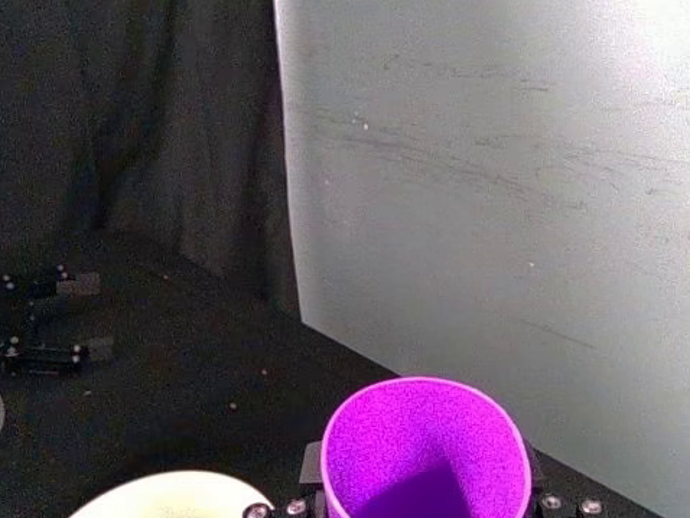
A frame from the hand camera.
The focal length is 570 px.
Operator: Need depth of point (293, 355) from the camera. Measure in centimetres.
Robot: 62.2 cm
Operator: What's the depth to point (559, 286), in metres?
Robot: 0.756 m
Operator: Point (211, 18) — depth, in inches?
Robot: 35.9 in
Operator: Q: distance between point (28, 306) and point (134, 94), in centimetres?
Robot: 55.0 cm
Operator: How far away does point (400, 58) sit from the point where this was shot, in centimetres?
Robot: 84.0 cm
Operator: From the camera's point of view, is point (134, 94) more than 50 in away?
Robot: no
